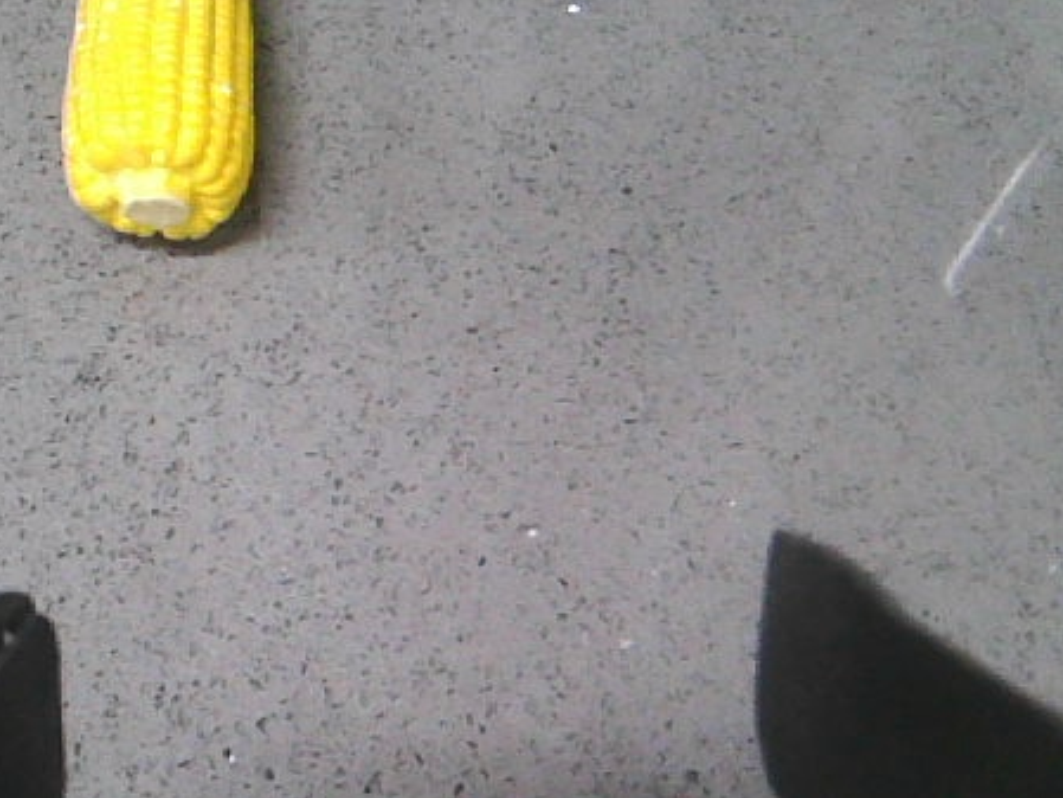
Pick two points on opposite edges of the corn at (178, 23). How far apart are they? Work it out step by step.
Real size ≈ 4.9 cm
Endpoints: (76, 23), (252, 23)
Apparent size = 252 - 76 = 176 px
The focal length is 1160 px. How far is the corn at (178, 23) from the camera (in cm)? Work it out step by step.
Depth = focal length · real size / apparent size = 1160 · 4.9 / 176 = 32.3 cm
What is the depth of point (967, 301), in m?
0.342
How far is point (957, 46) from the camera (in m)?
0.404
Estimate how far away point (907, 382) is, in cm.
32.5
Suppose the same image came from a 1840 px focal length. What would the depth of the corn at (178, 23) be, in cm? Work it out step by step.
Depth = focal length · real size / apparent size = 1840 · 4.9 / 176 = 51.2 cm
